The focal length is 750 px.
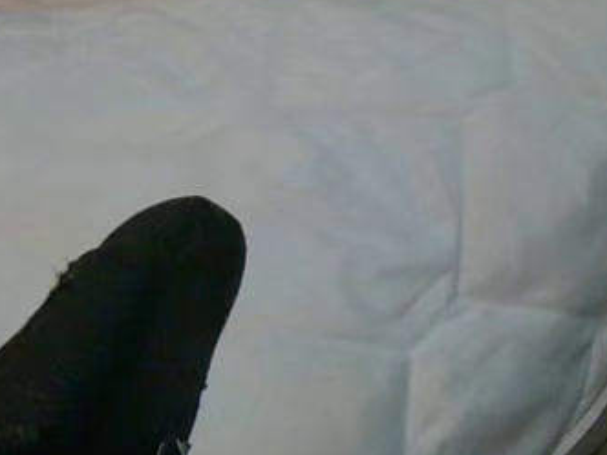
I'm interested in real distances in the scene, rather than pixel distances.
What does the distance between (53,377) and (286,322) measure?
0.793 feet

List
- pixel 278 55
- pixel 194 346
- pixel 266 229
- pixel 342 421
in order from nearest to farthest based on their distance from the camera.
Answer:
pixel 194 346 → pixel 342 421 → pixel 266 229 → pixel 278 55

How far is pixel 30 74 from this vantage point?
40.5cm

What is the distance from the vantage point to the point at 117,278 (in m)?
0.080

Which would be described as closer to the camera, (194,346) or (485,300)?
(194,346)

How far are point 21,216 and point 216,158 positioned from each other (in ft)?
0.291

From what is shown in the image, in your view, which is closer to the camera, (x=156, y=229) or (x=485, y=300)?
(x=156, y=229)

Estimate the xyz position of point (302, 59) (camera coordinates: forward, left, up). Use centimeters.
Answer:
(38.4, 0.0, 8.7)

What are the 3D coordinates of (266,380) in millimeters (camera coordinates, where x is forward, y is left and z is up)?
(296, 13, -59)

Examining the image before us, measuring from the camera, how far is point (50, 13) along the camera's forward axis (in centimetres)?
43.2

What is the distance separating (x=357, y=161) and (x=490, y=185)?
0.063 meters

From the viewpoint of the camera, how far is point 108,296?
0.077 m

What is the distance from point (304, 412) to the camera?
0.293m

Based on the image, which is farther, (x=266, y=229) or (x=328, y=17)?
(x=328, y=17)

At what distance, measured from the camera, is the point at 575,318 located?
0.343 metres

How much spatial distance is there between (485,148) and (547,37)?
0.263 feet

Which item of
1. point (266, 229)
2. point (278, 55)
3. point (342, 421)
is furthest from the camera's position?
point (278, 55)

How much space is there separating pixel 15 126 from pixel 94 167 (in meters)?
0.053

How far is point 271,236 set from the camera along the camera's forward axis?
0.327m

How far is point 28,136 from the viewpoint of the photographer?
1.244 ft

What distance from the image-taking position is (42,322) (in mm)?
75

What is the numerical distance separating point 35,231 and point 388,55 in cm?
18.6

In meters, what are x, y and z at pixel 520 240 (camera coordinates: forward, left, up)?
(0.331, -0.099, -0.006)
